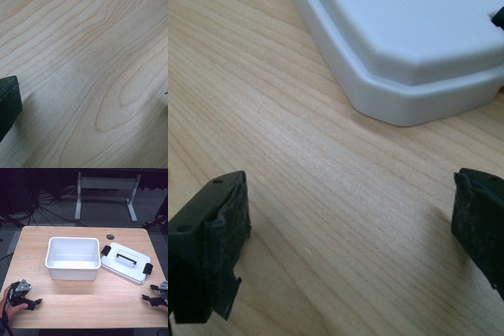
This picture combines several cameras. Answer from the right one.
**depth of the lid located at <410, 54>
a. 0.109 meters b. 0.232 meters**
a

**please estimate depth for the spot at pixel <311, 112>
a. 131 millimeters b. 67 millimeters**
a

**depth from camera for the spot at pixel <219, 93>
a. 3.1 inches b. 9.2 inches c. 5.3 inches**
c

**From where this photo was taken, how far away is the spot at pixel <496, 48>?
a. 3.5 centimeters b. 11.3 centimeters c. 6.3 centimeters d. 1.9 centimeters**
b

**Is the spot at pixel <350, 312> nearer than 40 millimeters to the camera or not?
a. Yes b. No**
b

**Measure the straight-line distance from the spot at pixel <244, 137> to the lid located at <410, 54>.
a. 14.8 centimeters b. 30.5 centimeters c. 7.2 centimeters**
c

